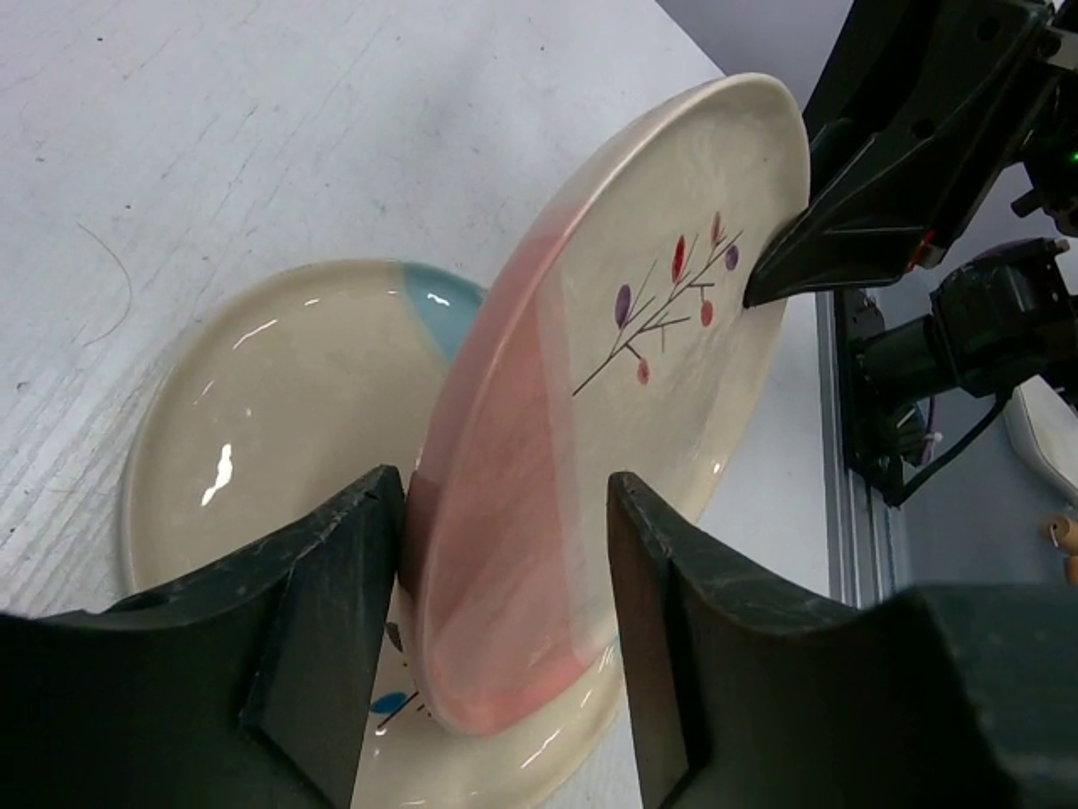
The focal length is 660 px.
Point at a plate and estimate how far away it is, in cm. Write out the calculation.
Pixel: (615, 354)
Endpoints: (438, 716), (758, 77)
Size in the image = √((758 - 438)² + (716 - 77)²) = 715 px
Physical size ≈ 18.0 cm
Distance = focal length · physical size / size in the image = 660 · 18.0 / 715 = 16.6 cm
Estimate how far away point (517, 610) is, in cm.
18.6
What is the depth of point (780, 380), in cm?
46.6
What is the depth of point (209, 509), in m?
0.200
